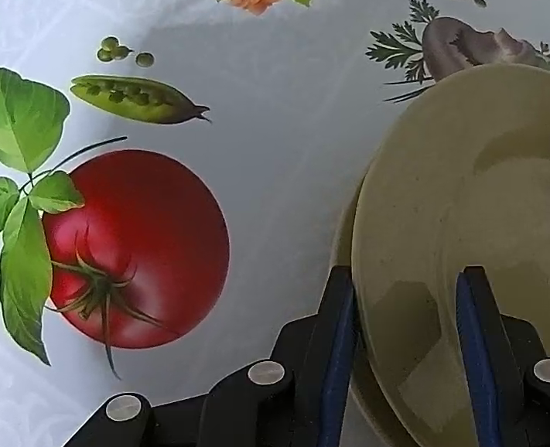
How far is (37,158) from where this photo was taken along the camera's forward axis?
161 mm

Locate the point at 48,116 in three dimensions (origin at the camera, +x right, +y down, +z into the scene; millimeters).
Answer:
(-90, -37, 166)

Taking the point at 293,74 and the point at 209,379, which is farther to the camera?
the point at 293,74

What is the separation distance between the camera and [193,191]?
0.164 metres

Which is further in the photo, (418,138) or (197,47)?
(197,47)

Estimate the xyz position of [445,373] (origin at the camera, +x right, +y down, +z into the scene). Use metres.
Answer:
(0.043, 0.041, 0.117)

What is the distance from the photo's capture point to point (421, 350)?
11.8 cm

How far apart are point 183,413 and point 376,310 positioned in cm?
5.7

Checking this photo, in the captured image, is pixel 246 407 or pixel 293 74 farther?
pixel 293 74

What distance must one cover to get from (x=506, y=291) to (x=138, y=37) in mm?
167

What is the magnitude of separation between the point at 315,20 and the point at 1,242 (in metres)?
0.155

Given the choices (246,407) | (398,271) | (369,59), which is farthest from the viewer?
(369,59)

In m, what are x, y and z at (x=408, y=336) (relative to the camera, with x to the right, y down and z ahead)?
(0.033, 0.030, 0.119)

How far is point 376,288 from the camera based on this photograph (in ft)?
0.392

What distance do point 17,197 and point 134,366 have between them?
0.072 metres

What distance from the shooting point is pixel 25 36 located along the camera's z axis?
174mm

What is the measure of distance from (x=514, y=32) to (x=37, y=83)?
8.84 inches

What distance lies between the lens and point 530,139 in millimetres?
146

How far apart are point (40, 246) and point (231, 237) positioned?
0.226 feet

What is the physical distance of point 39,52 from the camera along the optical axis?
0.567ft

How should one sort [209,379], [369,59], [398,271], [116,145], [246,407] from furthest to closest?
[369,59], [116,145], [209,379], [398,271], [246,407]

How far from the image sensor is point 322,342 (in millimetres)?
93

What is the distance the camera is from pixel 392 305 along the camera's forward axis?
120 millimetres
